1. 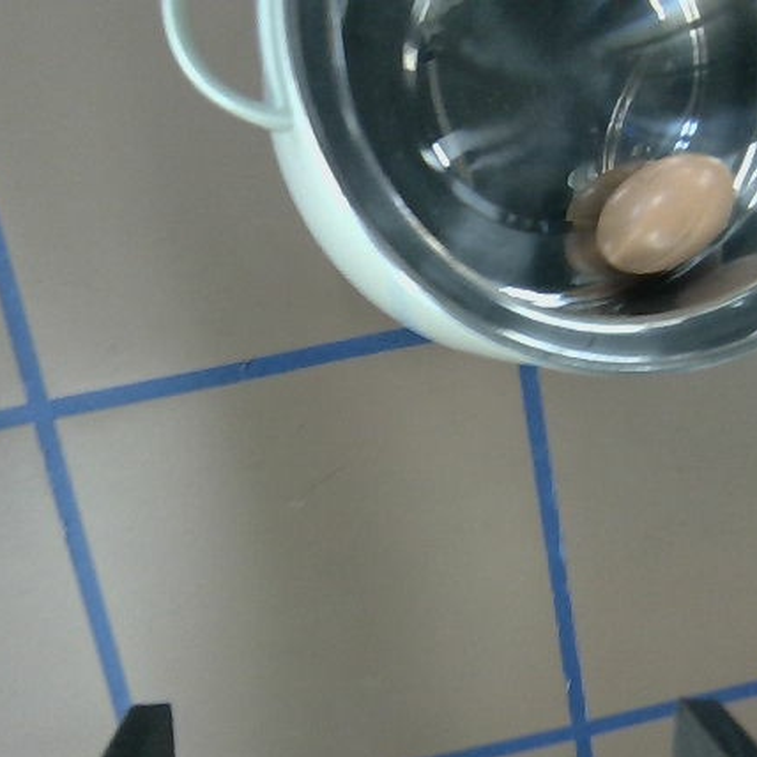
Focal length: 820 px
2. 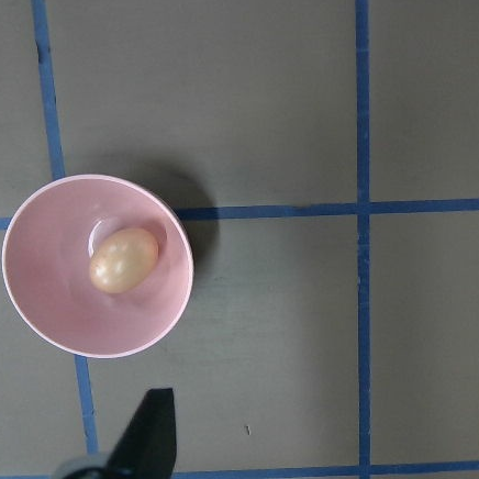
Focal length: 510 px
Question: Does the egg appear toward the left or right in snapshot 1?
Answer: right

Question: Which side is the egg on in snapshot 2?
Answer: left

